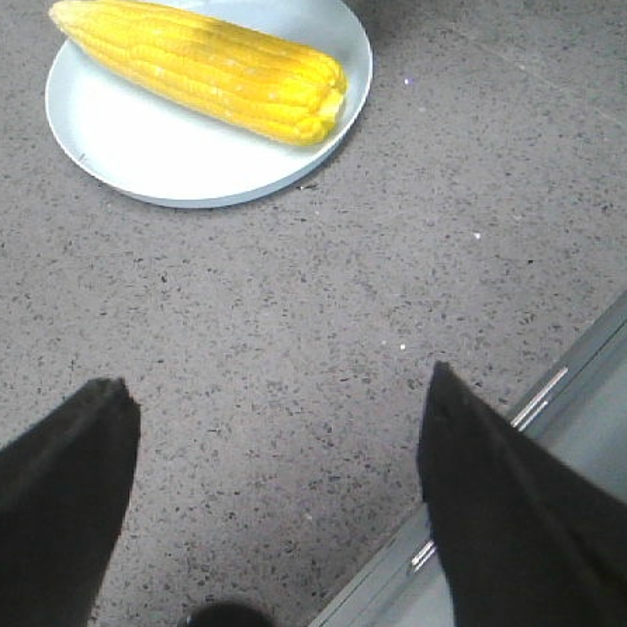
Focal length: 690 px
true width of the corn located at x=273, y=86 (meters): 0.05
